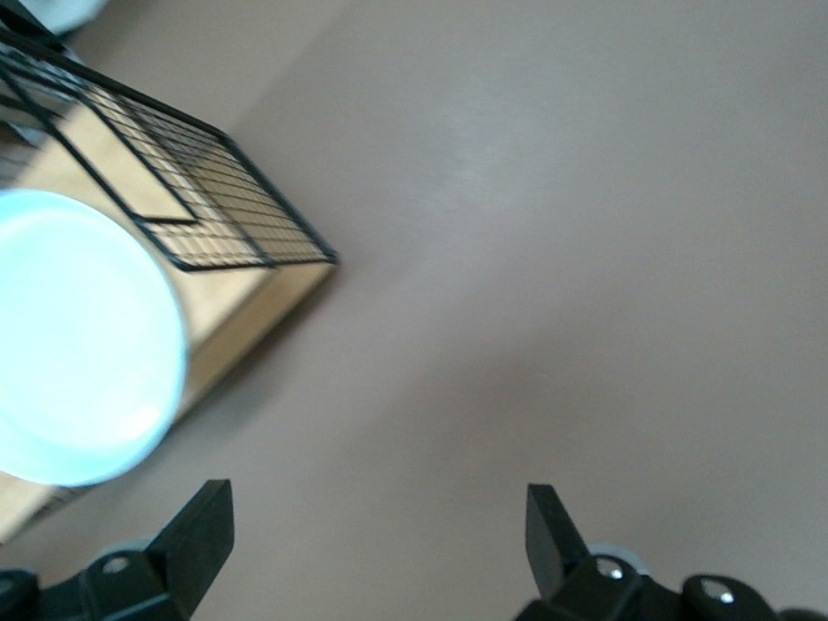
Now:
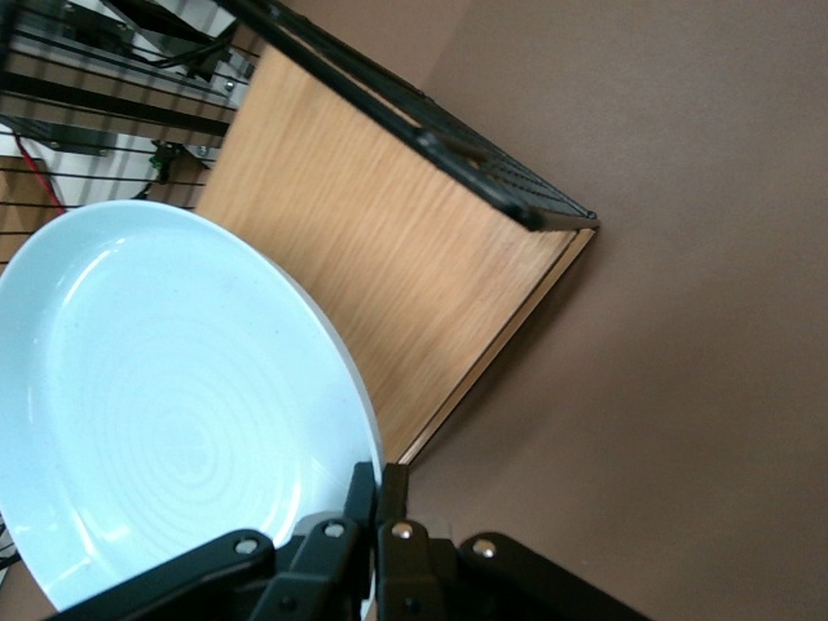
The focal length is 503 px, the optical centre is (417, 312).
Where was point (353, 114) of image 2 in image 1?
[142, 165]
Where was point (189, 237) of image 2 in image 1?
out of view
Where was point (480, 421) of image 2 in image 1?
[238, 392]
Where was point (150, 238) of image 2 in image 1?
out of view
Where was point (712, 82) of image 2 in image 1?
[418, 184]
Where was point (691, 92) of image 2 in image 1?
[405, 187]
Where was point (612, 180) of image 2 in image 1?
[351, 232]
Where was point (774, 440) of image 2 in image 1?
[427, 423]
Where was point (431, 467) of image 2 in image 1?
[194, 426]
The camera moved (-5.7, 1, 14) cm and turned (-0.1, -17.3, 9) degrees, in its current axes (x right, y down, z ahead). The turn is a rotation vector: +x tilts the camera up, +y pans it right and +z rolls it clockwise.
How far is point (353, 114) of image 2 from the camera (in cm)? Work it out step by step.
Match in image 1: (142, 165)
Lens distortion: small
With the camera's turn undone = (142, 165) rotated by (0.1, 17.3, -9) degrees = (299, 209)
Disparity in y = 209 - 114 = 95 px
Pixels from centre = 209 - 312 = -103 px
Depth = (focal length * move down - pixels from centre * move ahead) / disparity = (503 * 1 - (-103) * 14) / 95 = (503 - (-1442)) / 95 = 1945 / 95 = 20.5 cm
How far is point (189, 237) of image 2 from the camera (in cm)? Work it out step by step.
Match in image 1: out of view, so can't triangulate
Estimated depth: about 17.0 cm
